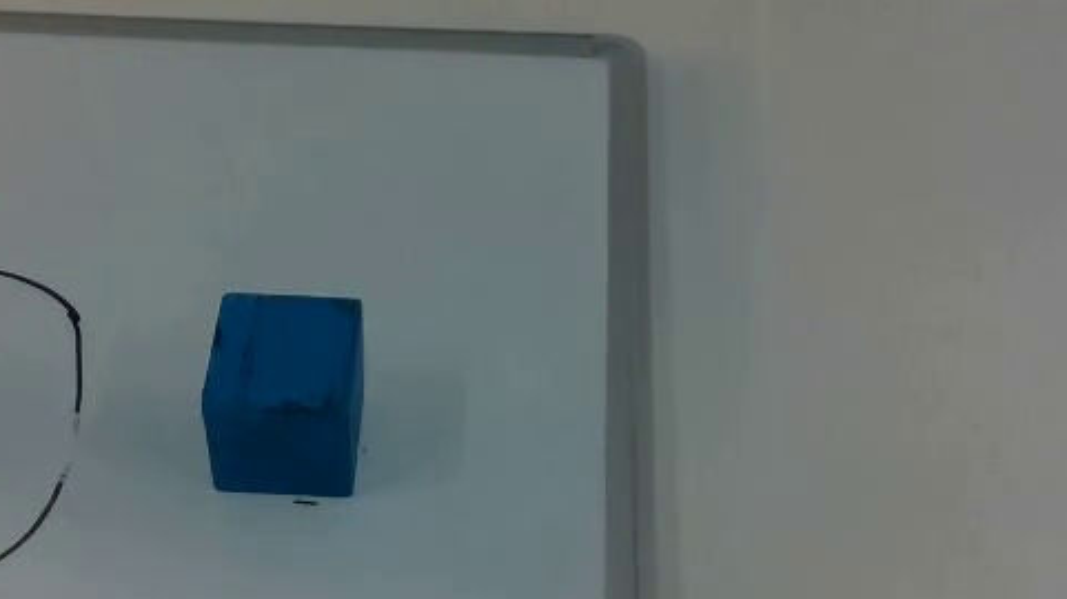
To fit around the blue cube near 282,398, the fingers should spread 52mm.
The estimated depth of the blue cube near 282,398 from the camera is 441mm.
